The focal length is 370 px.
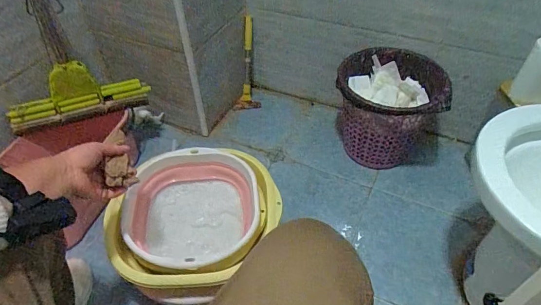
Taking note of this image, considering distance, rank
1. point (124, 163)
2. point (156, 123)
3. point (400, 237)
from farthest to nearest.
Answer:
1. point (156, 123)
2. point (400, 237)
3. point (124, 163)

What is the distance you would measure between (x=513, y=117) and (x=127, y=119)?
35.45 inches

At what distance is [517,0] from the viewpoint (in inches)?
35.81

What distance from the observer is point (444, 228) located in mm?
946

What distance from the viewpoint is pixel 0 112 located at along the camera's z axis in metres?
0.88

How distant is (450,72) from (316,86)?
414 mm

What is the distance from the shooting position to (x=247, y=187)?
0.83m

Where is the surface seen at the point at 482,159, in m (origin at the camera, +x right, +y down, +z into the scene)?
(0.391, 0.013, 0.676)

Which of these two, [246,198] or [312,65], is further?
[312,65]

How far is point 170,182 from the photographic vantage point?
86.8cm

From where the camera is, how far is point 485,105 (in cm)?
104.9

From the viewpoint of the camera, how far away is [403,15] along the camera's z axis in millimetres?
1029

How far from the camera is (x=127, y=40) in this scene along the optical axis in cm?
104.3

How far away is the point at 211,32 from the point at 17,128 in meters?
0.56

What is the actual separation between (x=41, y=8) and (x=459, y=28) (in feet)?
3.47

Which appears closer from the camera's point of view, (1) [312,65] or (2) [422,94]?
(2) [422,94]

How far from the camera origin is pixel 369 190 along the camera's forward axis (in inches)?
40.66

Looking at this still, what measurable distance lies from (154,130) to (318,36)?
611mm

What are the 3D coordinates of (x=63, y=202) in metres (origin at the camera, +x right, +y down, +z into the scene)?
(-0.252, 0.061, 0.447)

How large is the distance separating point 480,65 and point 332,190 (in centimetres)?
54.7

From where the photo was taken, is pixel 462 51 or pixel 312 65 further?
pixel 312 65

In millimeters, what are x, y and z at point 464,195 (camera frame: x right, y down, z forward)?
(527, 117, 996)

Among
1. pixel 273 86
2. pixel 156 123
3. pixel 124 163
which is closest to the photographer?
pixel 124 163
